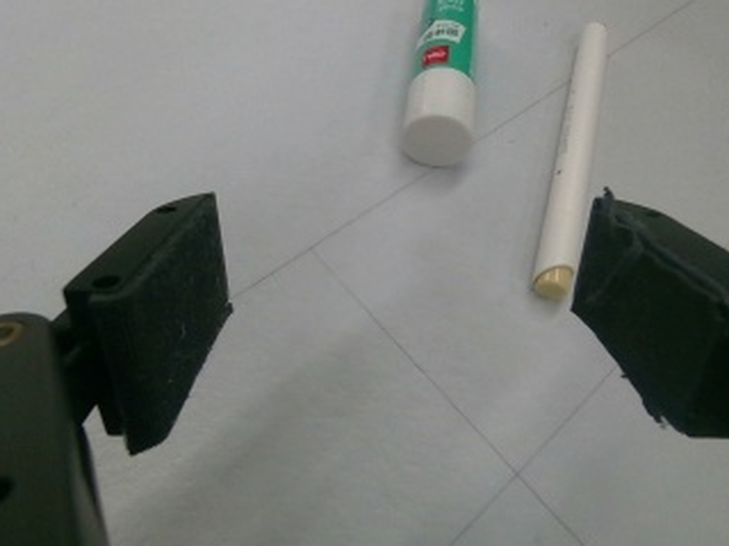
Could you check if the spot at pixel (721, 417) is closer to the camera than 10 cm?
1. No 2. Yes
2
